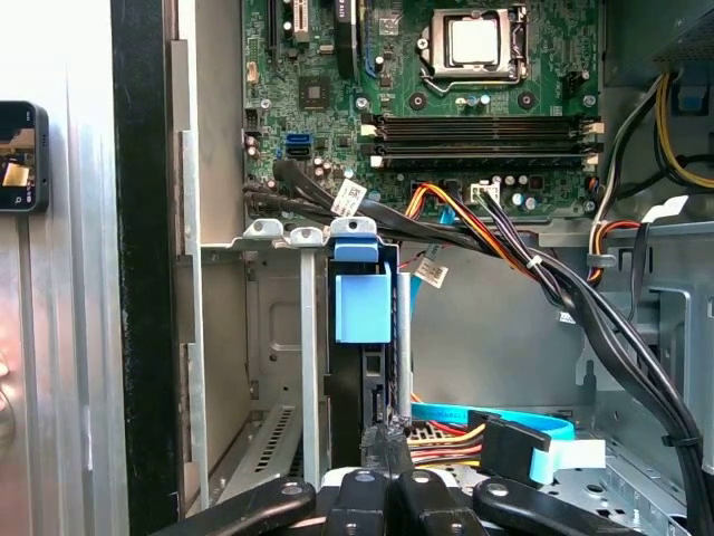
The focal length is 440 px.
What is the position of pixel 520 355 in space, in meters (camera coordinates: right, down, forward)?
(0.122, 0.062, 0.329)

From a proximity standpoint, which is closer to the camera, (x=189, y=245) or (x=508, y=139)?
(x=189, y=245)

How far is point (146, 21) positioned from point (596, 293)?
0.790 feet

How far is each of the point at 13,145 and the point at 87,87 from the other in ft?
0.215

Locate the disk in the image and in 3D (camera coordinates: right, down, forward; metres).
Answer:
[363,305], at (0.002, 0.012, 0.168)

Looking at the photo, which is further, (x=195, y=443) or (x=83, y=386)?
(x=83, y=386)

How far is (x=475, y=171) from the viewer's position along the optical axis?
300 millimetres

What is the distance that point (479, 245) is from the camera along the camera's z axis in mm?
256

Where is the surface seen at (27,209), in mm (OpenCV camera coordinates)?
(-235, -45, 311)

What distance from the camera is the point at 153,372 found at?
15.2 cm

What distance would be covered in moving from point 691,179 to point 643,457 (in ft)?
0.564

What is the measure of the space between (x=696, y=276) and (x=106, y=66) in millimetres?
396

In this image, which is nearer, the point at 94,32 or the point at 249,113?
the point at 249,113

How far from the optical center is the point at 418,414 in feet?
0.704

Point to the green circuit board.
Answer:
[446,101]

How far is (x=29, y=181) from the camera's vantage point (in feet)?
1.019

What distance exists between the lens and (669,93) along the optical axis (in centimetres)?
31.1

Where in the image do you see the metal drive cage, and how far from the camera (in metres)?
(280,235), 0.166 metres

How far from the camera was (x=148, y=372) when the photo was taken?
0.152 m

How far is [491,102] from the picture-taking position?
30.1 centimetres

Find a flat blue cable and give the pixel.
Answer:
[547, 429]
